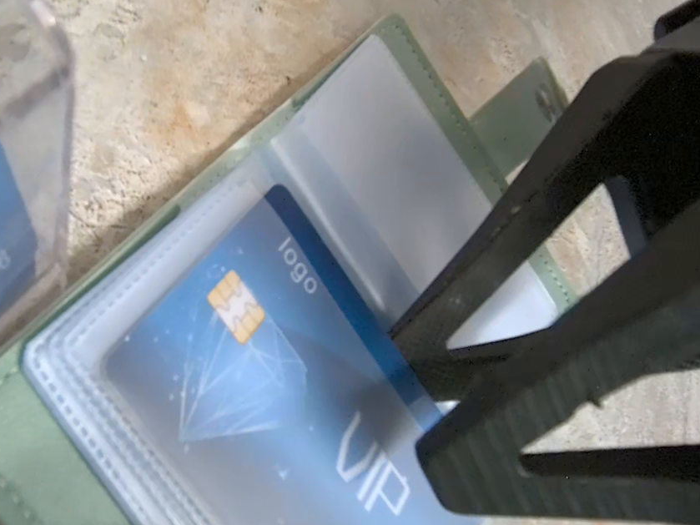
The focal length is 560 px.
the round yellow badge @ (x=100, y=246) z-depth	Not in this picture.
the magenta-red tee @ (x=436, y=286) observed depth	Can't see any magenta-red tee.
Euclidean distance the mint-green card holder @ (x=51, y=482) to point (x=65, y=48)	0.076 m.
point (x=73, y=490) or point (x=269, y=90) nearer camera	Point (x=73, y=490).
